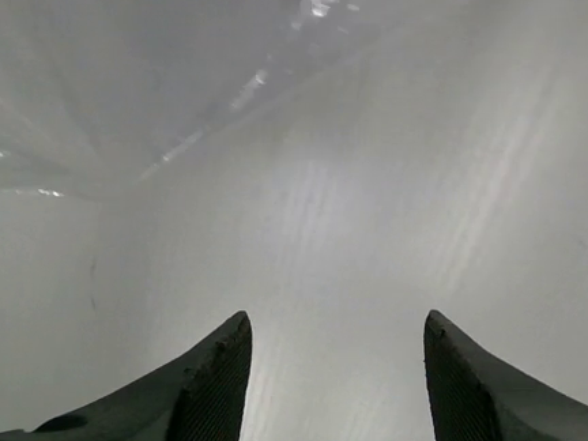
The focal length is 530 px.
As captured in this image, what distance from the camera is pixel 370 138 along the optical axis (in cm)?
19.1

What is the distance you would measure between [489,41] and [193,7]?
0.313ft

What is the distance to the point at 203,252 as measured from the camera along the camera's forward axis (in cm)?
21.8

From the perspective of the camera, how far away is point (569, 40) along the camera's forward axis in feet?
0.557

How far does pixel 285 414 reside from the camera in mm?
259

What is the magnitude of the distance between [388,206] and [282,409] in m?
0.120

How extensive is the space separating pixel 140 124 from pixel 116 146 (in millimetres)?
13

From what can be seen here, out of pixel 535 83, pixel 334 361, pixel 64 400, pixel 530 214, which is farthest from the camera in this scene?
pixel 64 400

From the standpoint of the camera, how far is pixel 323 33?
0.176 meters

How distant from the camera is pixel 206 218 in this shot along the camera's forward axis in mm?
211

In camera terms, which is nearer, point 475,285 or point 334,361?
point 475,285

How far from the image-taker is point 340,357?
23.9 cm

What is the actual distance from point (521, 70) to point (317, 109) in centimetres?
7.0

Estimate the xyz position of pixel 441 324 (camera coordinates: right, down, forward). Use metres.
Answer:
(0.037, 0.026, 0.129)

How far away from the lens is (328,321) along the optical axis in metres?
0.230

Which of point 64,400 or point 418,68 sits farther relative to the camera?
point 64,400

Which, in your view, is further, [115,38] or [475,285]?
[475,285]

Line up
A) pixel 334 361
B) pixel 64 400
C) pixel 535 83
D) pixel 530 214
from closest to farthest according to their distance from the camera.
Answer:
pixel 535 83, pixel 530 214, pixel 334 361, pixel 64 400

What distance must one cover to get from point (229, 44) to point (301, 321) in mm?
116

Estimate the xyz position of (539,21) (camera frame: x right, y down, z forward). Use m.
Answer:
(0.079, -0.064, 0.168)

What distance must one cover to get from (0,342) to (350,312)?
0.159 metres

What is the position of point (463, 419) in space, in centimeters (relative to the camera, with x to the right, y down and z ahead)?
(3.3, 3.9, 9.8)

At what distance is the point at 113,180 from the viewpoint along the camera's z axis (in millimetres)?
206
